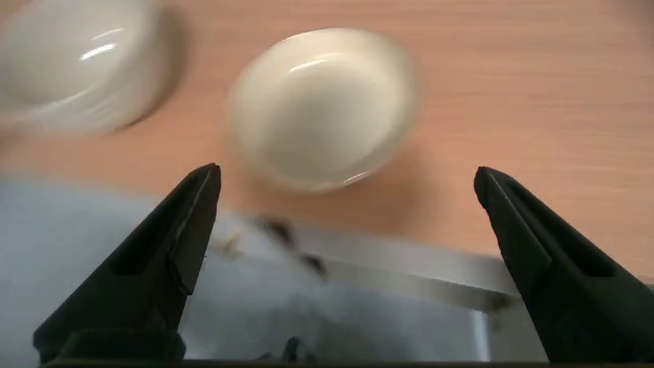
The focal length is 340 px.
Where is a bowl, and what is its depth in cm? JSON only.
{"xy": [323, 105], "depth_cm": 28.0}
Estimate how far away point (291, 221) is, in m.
0.254
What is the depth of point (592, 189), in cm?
21.4
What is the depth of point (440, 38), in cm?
28.0
